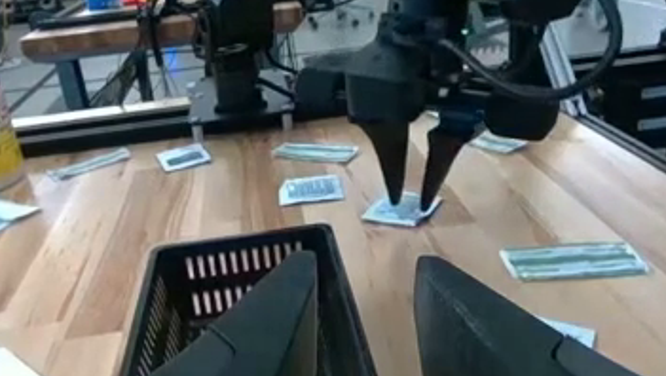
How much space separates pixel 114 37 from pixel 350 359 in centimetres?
100.6

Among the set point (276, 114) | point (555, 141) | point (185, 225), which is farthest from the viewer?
point (276, 114)

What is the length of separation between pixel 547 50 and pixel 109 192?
521 mm

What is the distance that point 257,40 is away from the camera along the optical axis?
72.1 cm

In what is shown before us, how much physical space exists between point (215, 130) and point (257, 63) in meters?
0.094

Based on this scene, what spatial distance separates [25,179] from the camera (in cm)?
66.3

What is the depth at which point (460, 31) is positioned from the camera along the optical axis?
0.387m

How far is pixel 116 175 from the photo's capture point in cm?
64.5

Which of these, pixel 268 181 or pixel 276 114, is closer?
pixel 268 181

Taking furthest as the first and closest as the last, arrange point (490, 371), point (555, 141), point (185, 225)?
point (555, 141) > point (185, 225) > point (490, 371)

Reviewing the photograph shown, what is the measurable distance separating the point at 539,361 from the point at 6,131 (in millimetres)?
680

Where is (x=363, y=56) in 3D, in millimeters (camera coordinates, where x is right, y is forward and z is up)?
(19, 388, 83)

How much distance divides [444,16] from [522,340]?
1.104ft

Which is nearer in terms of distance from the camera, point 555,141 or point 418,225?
point 418,225

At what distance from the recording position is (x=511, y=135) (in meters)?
0.393

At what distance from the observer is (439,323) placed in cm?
8.9

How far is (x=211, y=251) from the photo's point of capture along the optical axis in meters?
0.380

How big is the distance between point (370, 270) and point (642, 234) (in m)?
0.200

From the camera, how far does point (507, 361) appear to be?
0.221 feet

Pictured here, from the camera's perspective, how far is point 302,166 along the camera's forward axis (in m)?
0.625

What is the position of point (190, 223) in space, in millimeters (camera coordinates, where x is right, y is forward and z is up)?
(-124, 532, -30)

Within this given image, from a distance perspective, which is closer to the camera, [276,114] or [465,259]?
[465,259]

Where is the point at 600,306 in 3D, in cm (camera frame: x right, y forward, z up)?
(16.3, 37.8, -7.2)
